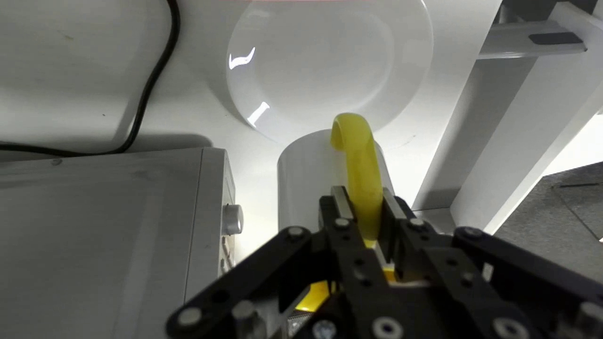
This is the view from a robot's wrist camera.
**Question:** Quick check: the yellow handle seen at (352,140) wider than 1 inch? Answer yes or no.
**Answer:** No.

